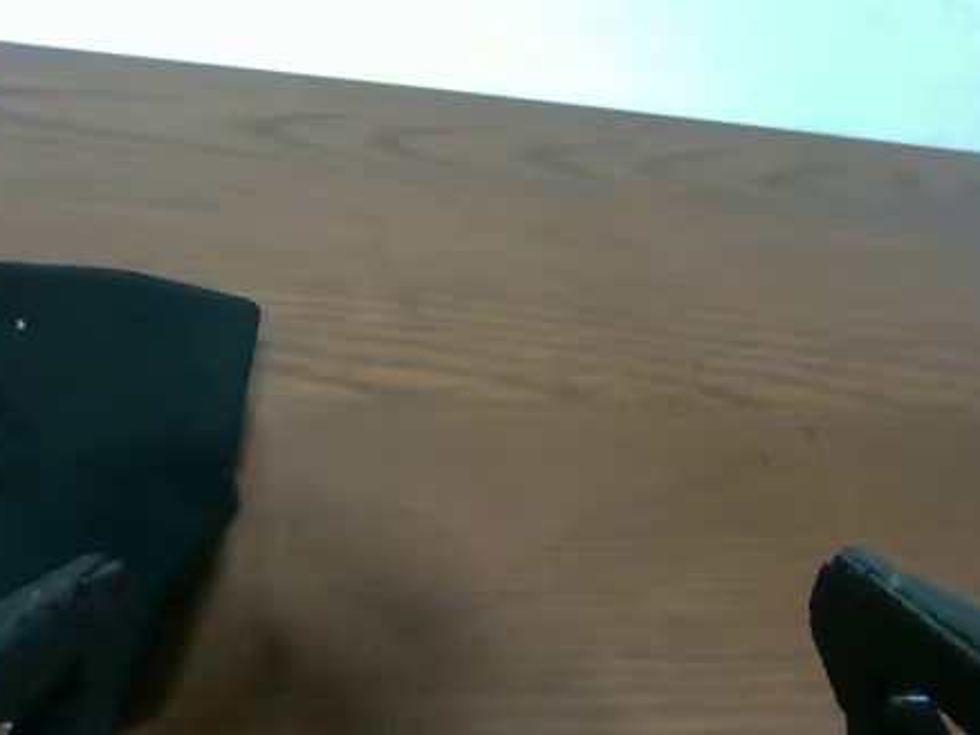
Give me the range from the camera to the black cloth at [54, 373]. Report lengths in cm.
roughly 23.3 cm

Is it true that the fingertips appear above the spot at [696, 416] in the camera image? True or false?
false

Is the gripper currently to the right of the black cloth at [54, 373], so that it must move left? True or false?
true

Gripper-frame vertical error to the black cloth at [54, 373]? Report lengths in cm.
4.2 cm down

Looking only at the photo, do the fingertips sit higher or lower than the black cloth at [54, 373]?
lower

